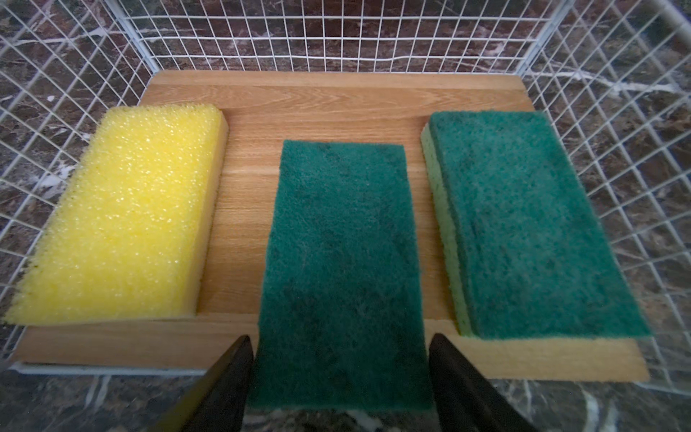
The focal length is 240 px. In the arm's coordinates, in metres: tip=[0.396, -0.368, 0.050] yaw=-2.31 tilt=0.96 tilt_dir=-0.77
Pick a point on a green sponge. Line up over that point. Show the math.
Green sponge: pixel (342, 354)
Going straight down, the gripper lands at: (339, 346)
Error right in the image ≈ 0.001 m
Error up in the image ≈ -0.003 m
Image right, in the arm's axes = (cos(yaw), sin(yaw)) = (cos(-2.31), sin(-2.31)) = (-0.674, -0.739)
Image up, in the arm's axes = (-sin(yaw), cos(yaw)) = (0.739, -0.674)
Move = error right × image right + error up × image up = 0.001 × (-0.674, -0.739) + (-0.003) × (0.739, -0.674) = (-0.003, 0.001) m
Goal = tip + move = (0.396, -0.368) + (-0.003, 0.001) = (0.393, -0.367) m
Length of the move = √((-0.003)² + 0.001²) = 0.003 m
Lined up before moving (within 0.02 m)? 0.003 < 0.02, so yes
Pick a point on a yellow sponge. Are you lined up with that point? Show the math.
Yellow sponge: pixel (116, 264)
Going straight down, the gripper lands at: (339, 346)
Error right in the image ≈ -0.100 m
Error up in the image ≈ 0.031 m
Image right, in the arm's axes = (cos(yaw), sin(yaw)) = (cos(-2.31), sin(-2.31)) = (-0.674, -0.739)
Image up, in the arm's axes = (-sin(yaw), cos(yaw)) = (0.739, -0.674)
Move = error right × image right + error up × image up = -0.100 × (-0.674, -0.739) + 0.031 × (0.739, -0.674) = (0.090, 0.053) m
Goal = tip + move = (0.396, -0.368) + (0.090, 0.053) = (0.486, -0.315) m
Length of the move = √(0.090² + 0.053²) = 0.104 m
Lined up (within 0.02 m)? 0.104 ≥ 0.02, so no
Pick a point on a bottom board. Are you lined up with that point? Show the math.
Bottom board: pixel (277, 107)
Going straight down, the gripper lands at: (339, 346)
Error right in the image ≈ -0.044 m
Error up in the image ≈ 0.146 m
Image right, in the arm's axes = (cos(yaw), sin(yaw)) = (cos(-2.31), sin(-2.31)) = (-0.674, -0.739)
Image up, in the arm's axes = (-sin(yaw), cos(yaw)) = (0.739, -0.674)
Move = error right × image right + error up × image up = -0.044 × (-0.674, -0.739) + 0.146 × (0.739, -0.674) = (0.138, -0.066) m
Goal = tip + move = (0.396, -0.368) + (0.138, -0.066) = (0.534, -0.434) m
Length of the move = √(0.138² + (-0.066)²) = 0.153 m
Lined up (within 0.02 m)? 0.153 ≥ 0.02, so no
